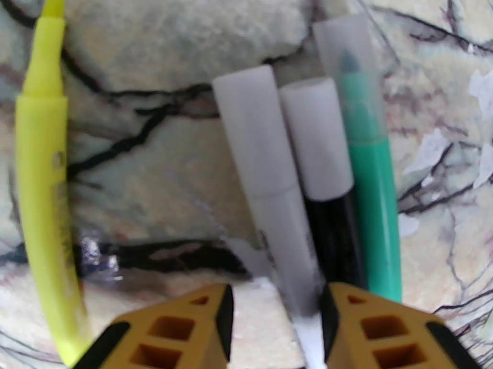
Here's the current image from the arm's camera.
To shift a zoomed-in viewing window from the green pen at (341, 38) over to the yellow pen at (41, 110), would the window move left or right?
Left
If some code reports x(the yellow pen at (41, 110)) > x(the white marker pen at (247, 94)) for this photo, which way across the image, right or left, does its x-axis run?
Left
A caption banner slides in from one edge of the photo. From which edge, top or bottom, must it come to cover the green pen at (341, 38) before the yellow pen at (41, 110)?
Top
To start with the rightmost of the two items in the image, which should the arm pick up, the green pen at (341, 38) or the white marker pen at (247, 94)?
The green pen
